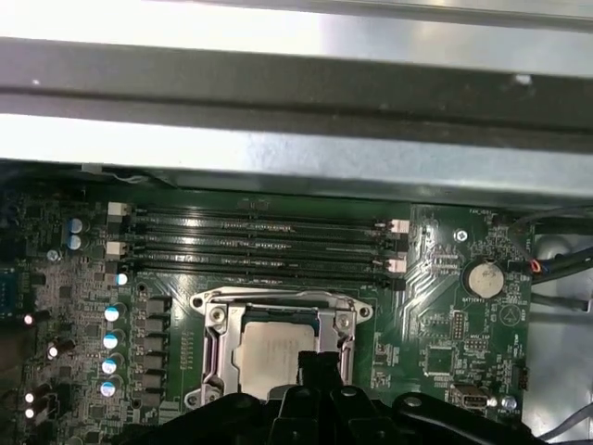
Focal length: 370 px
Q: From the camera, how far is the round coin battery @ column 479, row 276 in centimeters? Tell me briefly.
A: About 20.3 centimeters from the camera.
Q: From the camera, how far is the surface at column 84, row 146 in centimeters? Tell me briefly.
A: About 5.7 centimeters from the camera.
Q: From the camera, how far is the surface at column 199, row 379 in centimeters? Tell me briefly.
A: About 20.7 centimeters from the camera.
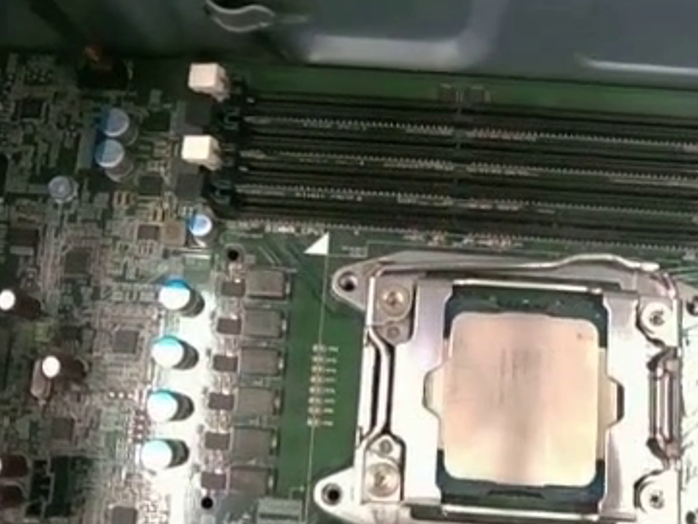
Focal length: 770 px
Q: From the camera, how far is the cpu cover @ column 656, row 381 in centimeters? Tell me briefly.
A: About 19.4 centimeters from the camera.
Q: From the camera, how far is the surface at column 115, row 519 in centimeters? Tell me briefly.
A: About 19.7 centimeters from the camera.
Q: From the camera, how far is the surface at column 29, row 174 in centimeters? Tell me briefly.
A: About 22.0 centimeters from the camera.
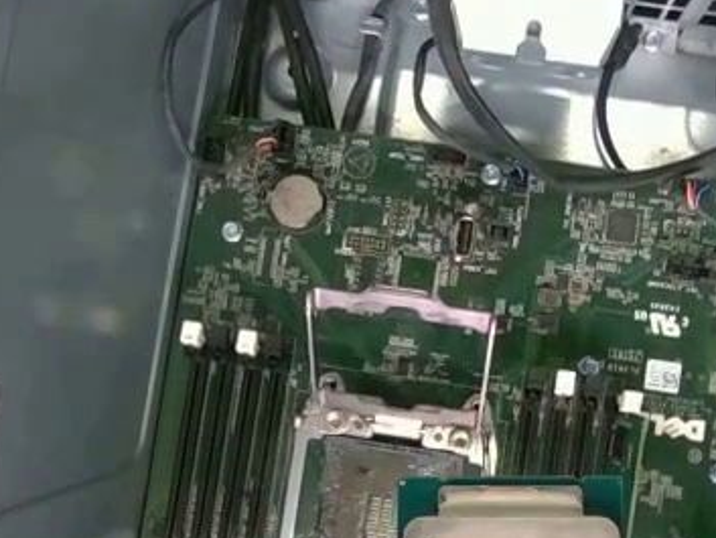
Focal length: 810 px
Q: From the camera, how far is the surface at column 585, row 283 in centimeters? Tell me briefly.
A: About 29.4 centimeters from the camera.
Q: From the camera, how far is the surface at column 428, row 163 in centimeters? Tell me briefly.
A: About 30.8 centimeters from the camera.
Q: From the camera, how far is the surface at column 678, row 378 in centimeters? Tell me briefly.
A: About 28.5 centimeters from the camera.
